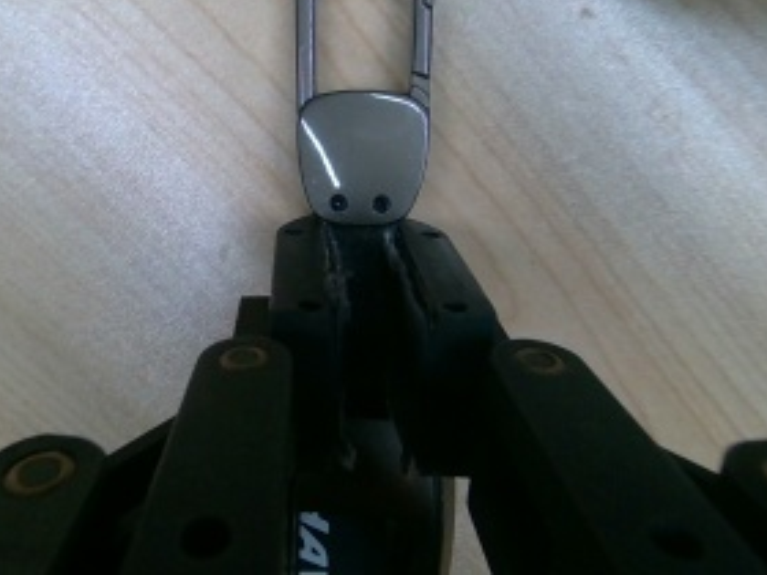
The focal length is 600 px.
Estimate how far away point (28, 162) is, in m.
0.105
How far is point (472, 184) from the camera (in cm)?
10.4
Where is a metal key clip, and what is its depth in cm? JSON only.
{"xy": [362, 130], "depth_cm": 8.1}
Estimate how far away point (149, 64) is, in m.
0.100
